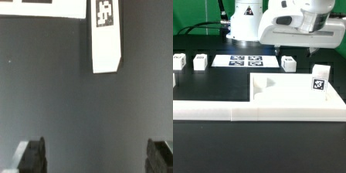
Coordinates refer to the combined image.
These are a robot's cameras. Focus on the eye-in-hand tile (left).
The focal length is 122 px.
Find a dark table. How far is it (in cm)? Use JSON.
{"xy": [54, 93], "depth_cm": 16.1}
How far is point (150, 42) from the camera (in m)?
0.160
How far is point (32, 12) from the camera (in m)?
0.179
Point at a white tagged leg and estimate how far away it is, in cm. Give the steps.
Position in the image: (106, 38)
Opposite edges: (92, 36), (121, 36)
Size in the image = 121 - 92 = 29 px
True size: about 3.1 cm
Distance = focal length * true size / size in the image = 122 * 3.1 / 29 = 13.0 cm
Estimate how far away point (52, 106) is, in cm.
15.9
